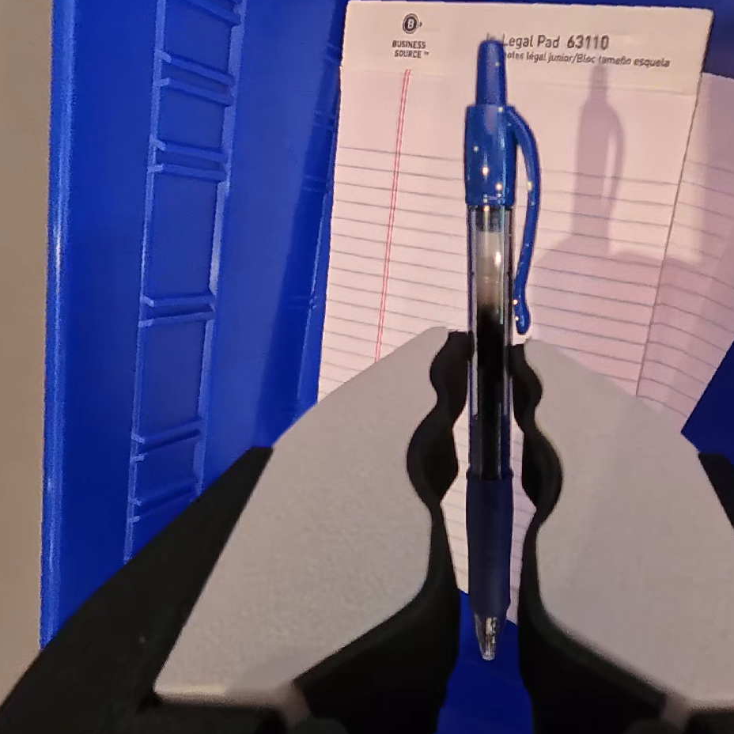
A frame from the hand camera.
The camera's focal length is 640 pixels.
For the point at (x=718, y=301) and the point at (x=535, y=438), which is farther from the camera? Format: JSON
Answer: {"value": "point at (x=718, y=301)"}
What distance separates the point at (x=115, y=319) from the camera? Answer in cm. Format: JSON
Answer: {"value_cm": 20.9}
How much distance separates the camera from the point at (x=465, y=727)? Answer in cm. Format: JSON
Answer: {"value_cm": 23.1}
